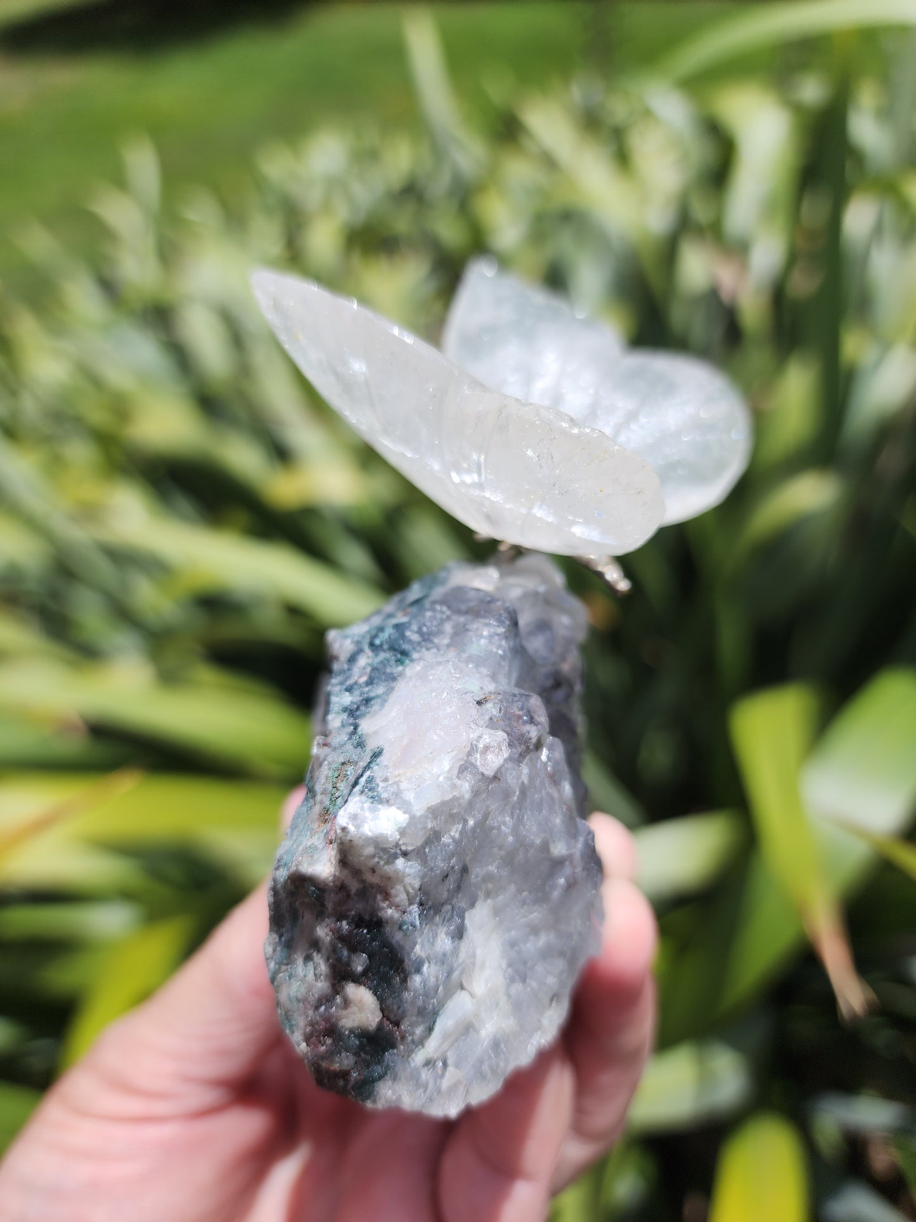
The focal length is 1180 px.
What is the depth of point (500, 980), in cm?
17.5
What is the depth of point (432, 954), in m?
0.164
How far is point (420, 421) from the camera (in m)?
0.173
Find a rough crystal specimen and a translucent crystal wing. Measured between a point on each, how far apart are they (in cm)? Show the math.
Rough crystal specimen: pixel (442, 845), depth ≈ 16.2 cm
Translucent crystal wing: pixel (466, 429), depth ≈ 16.9 cm
Offset across the image ≈ 5.8 cm
Depth offset = 16.9 - 16.2 = 0.7 cm
Straight-line distance = √(offset across the image² + depth offset²) = √(5.8² + 0.7²) = 5.8 cm
